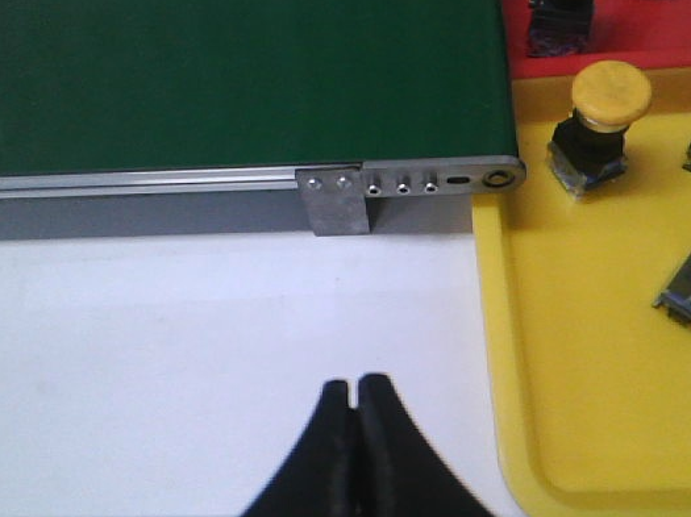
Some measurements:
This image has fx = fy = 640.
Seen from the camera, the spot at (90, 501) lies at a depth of 13.1 inches.
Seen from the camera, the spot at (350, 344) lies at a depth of 13.9 inches.
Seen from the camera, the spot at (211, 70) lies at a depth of 14.1 inches.
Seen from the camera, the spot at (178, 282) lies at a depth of 15.2 inches.
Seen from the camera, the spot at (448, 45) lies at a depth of 13.6 inches.
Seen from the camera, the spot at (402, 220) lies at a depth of 15.2 inches.
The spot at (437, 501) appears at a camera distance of 2.9 inches.
